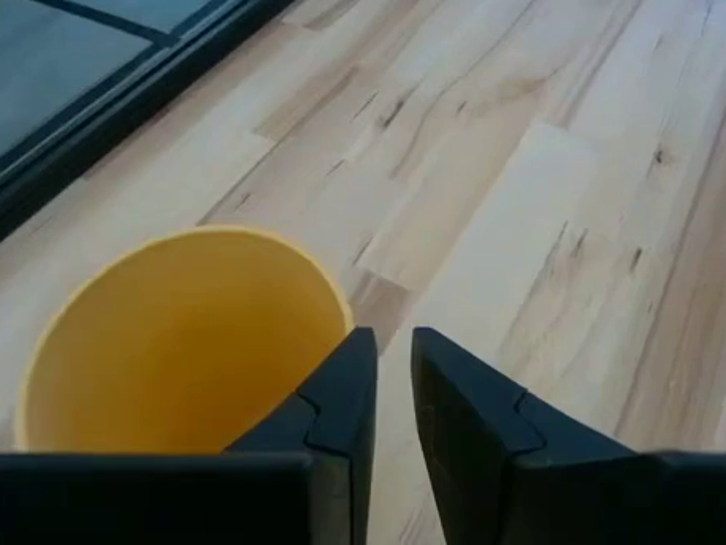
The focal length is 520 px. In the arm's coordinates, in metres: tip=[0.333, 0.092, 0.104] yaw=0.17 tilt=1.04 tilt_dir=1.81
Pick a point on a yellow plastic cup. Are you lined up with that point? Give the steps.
Yellow plastic cup: pixel (192, 336)
Where the gripper would land if lowered vertically: (412, 503)
Offset right in the picture ≈ -0.060 m
Offset up in the picture ≈ 0.024 m
Picture right, in the arm's axes = (cos(yaw), sin(yaw)) = (cos(0.17), sin(0.17)) = (0.986, 0.169)
Picture up, in the arm's axes = (-sin(yaw), cos(yaw)) = (-0.169, 0.986)
Move = offset right × picture right + offset up × picture up = -0.060 × (0.986, 0.169) + 0.024 × (-0.169, 0.986) = (-0.063, 0.014) m
Goal = tip + move = (0.333, 0.092) + (-0.063, 0.014) = (0.270, 0.106) m
Distance to move = √((-0.063)² + 0.014²) = 0.065 m
Lined up (within 0.02 m)? 0.065 ≥ 0.02, so no
